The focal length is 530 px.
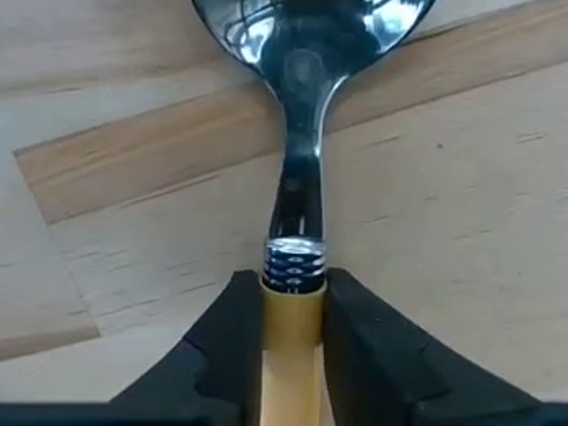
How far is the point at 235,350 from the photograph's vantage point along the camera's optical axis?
0.231ft

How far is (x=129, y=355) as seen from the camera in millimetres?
120

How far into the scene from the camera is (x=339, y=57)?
0.09 meters

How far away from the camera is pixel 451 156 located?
10.5 centimetres

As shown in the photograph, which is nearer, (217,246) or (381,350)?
(381,350)

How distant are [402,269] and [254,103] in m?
0.05

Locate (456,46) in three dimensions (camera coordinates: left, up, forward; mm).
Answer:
(-31, 30, 95)

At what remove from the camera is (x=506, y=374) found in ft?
0.43

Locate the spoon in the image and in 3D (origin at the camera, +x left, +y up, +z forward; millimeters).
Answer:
(297, 57), at (-2, 26, 87)

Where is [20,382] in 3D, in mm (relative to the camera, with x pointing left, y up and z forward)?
(64, -41, 123)

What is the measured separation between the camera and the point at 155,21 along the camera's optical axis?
0.09m

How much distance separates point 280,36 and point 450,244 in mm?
57

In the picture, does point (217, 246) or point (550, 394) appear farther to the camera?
point (550, 394)

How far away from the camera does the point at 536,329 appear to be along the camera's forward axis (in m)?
0.12

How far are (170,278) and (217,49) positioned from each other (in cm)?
4.9

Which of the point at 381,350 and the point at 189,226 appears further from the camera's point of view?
the point at 189,226

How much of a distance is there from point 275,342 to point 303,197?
28 millimetres

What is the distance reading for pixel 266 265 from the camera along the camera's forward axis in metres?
0.10
